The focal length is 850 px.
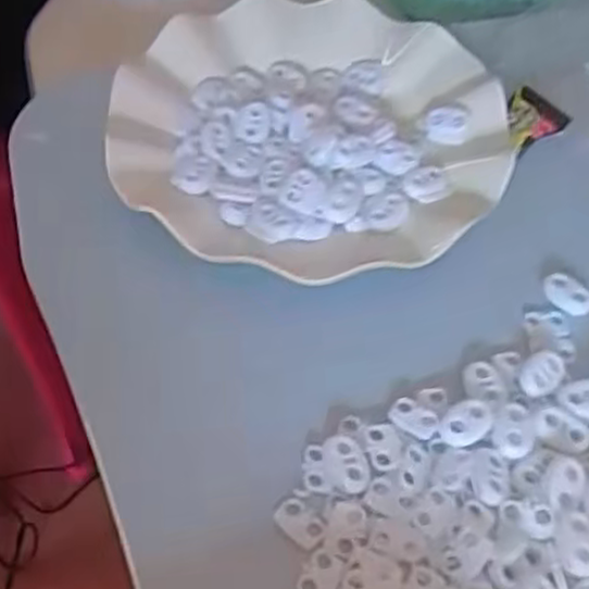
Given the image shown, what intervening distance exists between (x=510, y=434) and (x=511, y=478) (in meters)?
0.017

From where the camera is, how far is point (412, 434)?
1.055 feet

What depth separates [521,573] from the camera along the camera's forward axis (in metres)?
0.293

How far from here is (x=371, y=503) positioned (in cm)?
30.6

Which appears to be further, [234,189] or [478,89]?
[478,89]

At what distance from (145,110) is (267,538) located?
21.3cm

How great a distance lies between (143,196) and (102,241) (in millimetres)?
95

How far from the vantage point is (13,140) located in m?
0.420

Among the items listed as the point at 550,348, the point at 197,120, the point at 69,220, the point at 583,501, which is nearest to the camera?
the point at 583,501

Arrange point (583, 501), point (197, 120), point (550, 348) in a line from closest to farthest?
1. point (583, 501)
2. point (550, 348)
3. point (197, 120)

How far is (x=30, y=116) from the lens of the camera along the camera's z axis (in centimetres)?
42.8

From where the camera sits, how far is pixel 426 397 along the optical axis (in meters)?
0.333

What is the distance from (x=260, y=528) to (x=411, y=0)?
394 millimetres

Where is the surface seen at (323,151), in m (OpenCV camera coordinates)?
(0.013, -0.063, 0.378)

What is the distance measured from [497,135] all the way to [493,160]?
0.048 ft

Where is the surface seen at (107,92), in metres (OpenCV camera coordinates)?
(-0.090, -0.096, 0.402)

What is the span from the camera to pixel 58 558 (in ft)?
3.534

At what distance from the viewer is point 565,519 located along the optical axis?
298 millimetres

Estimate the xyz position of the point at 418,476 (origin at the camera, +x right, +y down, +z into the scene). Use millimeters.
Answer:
(45, 66, 312)

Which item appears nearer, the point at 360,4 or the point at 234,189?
the point at 234,189

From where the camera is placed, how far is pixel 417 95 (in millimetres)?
426

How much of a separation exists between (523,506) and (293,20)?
28.4 centimetres

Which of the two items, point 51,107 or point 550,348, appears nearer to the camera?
point 550,348
